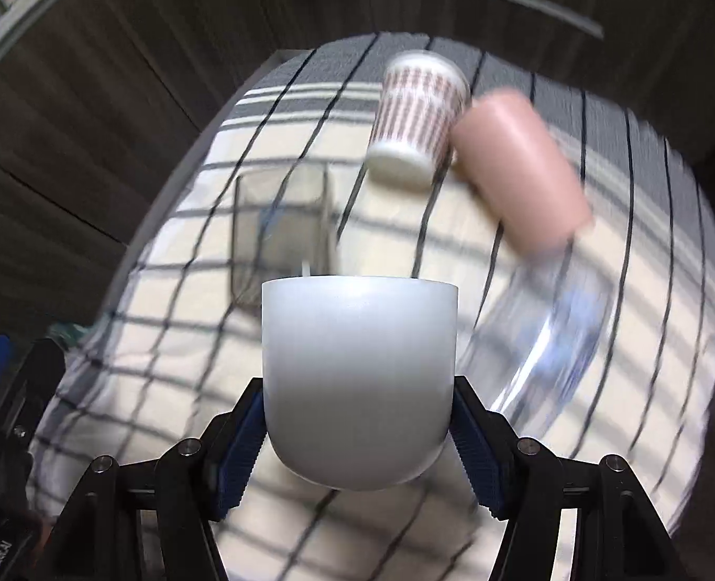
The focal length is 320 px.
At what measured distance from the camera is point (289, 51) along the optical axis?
2.979 feet

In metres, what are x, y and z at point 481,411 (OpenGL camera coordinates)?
(0.037, -0.036, -0.086)

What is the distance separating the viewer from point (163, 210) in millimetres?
822

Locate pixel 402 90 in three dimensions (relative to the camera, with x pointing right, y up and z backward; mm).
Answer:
(32, 144, -198)

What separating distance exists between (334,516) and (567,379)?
6.75 inches

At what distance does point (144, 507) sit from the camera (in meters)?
0.054

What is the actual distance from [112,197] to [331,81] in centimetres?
68.3

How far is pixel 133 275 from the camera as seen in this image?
0.256 meters

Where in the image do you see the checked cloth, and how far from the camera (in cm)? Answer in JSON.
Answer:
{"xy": [185, 317], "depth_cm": 23.5}

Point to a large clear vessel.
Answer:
(552,328)

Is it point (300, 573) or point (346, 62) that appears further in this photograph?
point (346, 62)

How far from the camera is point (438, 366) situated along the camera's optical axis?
3.40 inches

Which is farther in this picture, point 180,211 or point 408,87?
point 180,211

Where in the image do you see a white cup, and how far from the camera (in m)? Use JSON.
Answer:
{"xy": [359, 370], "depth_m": 0.080}

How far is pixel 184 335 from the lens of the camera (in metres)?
0.231

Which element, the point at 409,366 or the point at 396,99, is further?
the point at 396,99

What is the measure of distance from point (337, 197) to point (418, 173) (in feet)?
0.222

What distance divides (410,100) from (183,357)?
0.844ft

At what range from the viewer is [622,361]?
18.3 cm

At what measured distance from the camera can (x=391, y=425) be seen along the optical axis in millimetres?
81
